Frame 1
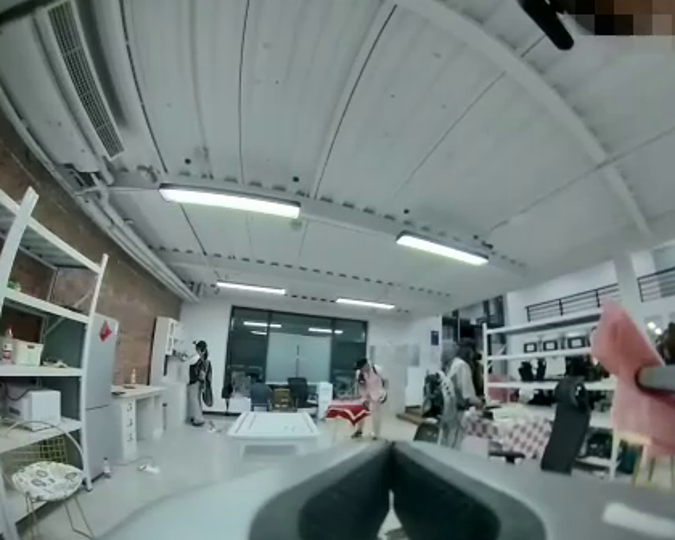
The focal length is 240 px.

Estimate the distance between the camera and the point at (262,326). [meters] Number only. 5.16
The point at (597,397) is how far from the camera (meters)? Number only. 2.07
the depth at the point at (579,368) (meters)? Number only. 2.12
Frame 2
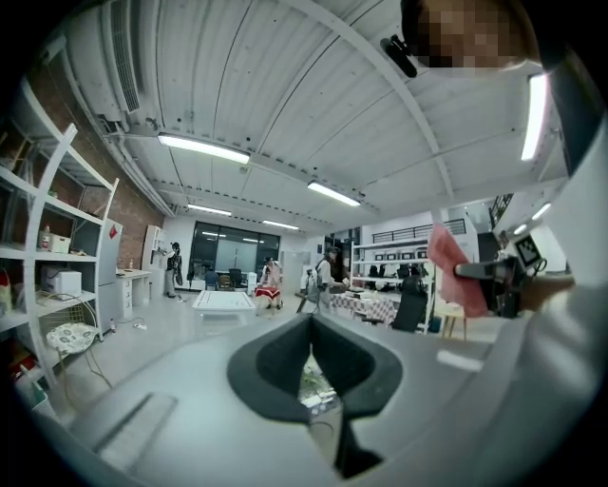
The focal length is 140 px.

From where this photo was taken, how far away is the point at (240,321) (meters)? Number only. 1.37
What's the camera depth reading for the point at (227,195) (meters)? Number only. 3.35
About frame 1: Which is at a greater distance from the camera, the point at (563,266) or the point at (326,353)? point at (326,353)
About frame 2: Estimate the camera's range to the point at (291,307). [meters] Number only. 3.93
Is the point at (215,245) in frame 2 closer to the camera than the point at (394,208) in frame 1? Nope.
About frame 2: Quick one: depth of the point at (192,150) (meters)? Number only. 1.72
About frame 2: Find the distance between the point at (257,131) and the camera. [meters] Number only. 1.57
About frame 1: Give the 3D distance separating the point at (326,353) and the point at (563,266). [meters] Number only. 4.89
